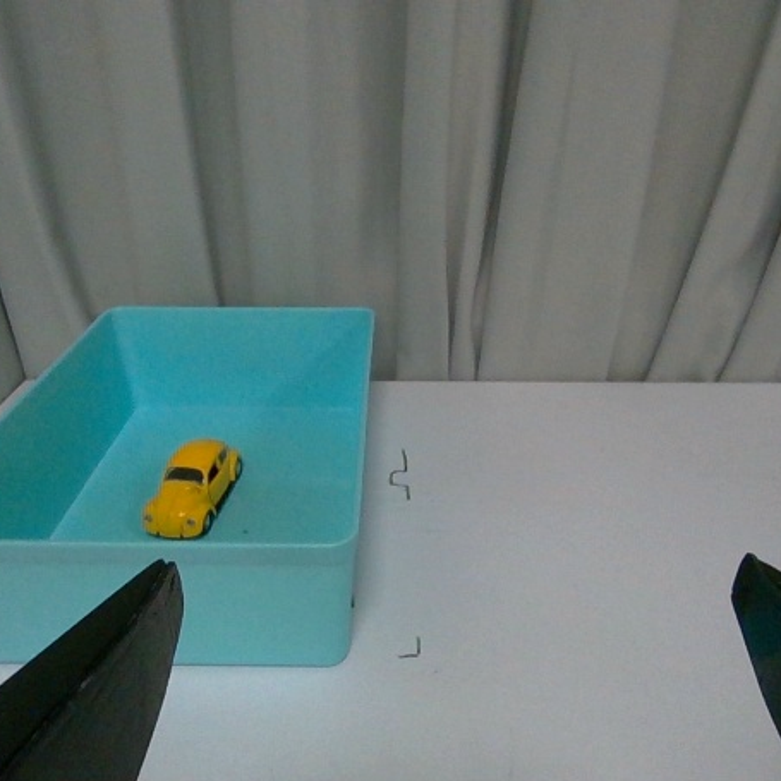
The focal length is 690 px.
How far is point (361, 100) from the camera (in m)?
0.533
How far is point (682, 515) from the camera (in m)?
0.522
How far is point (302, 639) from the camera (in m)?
0.377
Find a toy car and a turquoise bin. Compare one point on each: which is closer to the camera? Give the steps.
Toy car: pixel (205, 467), depth: about 47.7 cm
Turquoise bin: pixel (90, 447), depth: about 54.9 cm
Compare the depths: 47.7 < 54.9
Closer to the camera: toy car
